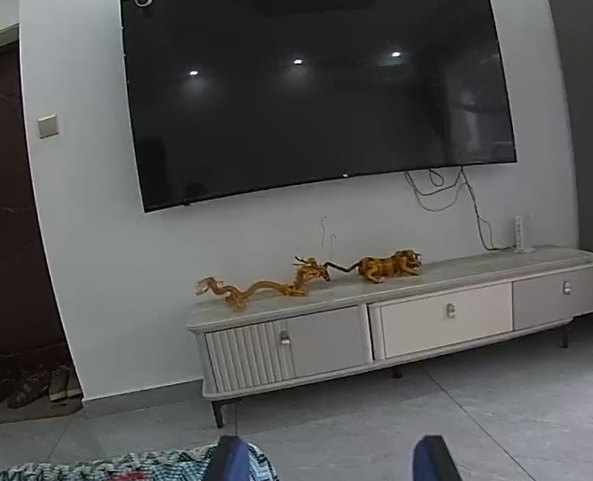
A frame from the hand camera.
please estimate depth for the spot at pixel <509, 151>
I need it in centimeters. 193.2
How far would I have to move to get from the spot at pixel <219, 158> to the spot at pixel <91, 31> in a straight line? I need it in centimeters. 80.6
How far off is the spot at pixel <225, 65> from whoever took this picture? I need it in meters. 1.748
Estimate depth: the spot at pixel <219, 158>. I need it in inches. 70.4
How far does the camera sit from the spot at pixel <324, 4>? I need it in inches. 69.6
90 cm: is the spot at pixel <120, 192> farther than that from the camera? yes
